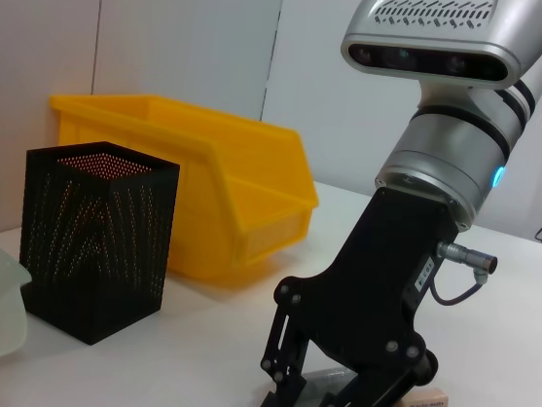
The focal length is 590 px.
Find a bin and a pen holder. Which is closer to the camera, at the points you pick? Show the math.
Bin: at (246, 197), depth ≈ 57.8 cm
Pen holder: at (99, 198), depth ≈ 34.9 cm
Compare the depths: 34.9 < 57.8
Closer to the camera: pen holder
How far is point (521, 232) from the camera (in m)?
0.816
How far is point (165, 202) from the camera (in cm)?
39.7
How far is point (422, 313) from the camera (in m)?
0.500
